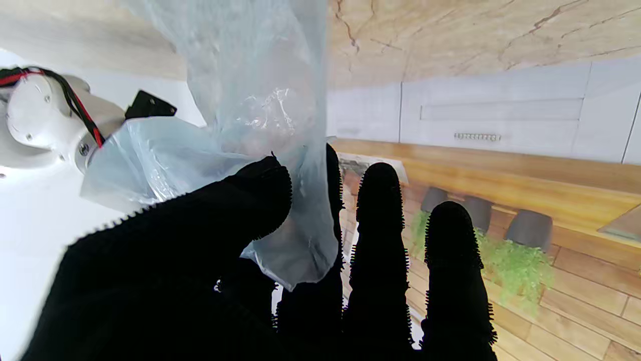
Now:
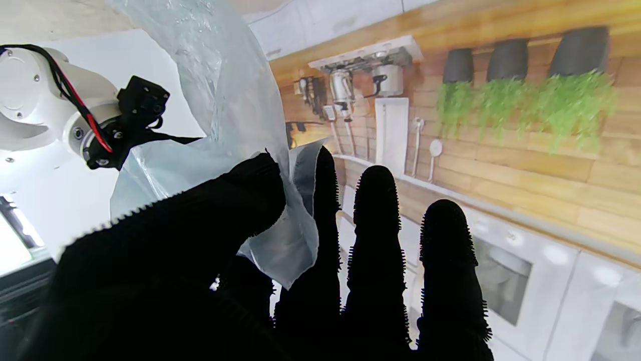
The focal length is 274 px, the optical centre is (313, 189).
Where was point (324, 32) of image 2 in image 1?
[330, 130]
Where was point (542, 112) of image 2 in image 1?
[496, 266]
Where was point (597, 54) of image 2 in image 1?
[542, 236]
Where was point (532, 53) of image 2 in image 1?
[493, 215]
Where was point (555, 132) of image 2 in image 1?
[504, 287]
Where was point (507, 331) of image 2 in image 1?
out of view
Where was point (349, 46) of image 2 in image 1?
[348, 149]
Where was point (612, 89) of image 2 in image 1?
[551, 268]
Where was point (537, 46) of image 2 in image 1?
[498, 211]
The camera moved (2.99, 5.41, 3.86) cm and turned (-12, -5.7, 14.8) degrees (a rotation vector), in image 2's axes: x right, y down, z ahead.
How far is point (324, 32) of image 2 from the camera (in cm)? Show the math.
Match in image 1: (330, 130)
Lens distortion: small
With the camera's turn undone = (330, 130) rotated by (12, 5.7, -14.8) degrees = (335, 60)
Disparity in y = 60 - 32 = 28 px
Pixels from centre = 60 - 189 = -129 px
Depth = (focal length × move down - pixels from centre × move ahead) / disparity = (274 × 5.41 - (-129) × 3.86) / 28 = (1482.34 - (-497.94)) / 28 = 1980.28 / 28 = 70.7 cm
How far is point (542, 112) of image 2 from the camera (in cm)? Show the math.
Match in image 1: (496, 266)
Lens distortion: small
With the camera's turn undone = (496, 266) rotated by (12, 5.7, -14.8) degrees = (541, 156)
Disparity in y = 156 - 112 = 44 px
Pixels from centre = 156 - 189 = -33 px
Depth = (focal length × move down - pixels from centre × move ahead) / disparity = (274 × 5.41 - (-33) × 3.86) / 44 = (1482.34 - (-127.38)) / 44 = 1609.72 / 44 = 36.6 cm
